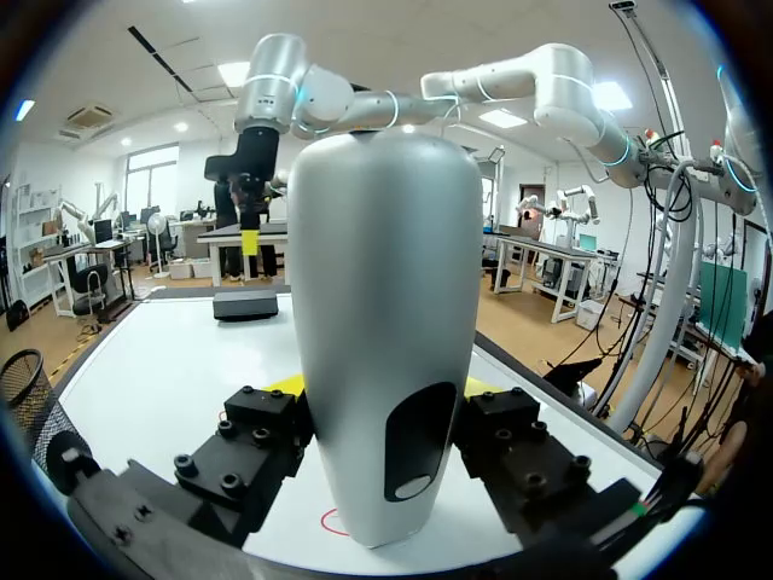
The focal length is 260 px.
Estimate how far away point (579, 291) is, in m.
2.408
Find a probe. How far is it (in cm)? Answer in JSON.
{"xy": [384, 303], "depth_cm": 6.2}
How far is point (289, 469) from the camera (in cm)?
6.6
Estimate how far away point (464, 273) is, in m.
0.067
